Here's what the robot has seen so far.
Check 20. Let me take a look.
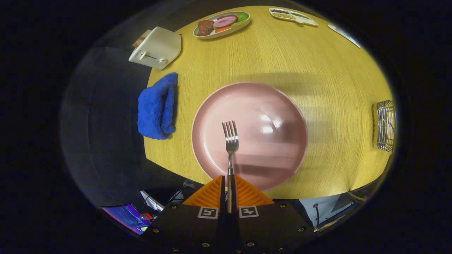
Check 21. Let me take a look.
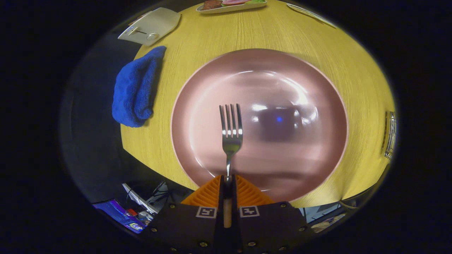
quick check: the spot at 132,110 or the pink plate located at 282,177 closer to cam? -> the pink plate located at 282,177
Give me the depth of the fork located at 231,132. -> 13.2 cm
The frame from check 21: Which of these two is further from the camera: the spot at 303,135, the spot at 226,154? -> the spot at 226,154
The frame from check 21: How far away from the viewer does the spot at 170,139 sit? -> 17.6 cm
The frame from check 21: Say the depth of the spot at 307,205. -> 11.5 cm
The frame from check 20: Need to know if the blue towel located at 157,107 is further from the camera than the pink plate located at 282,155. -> yes
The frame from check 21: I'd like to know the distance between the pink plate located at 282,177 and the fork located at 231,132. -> 8.7 cm
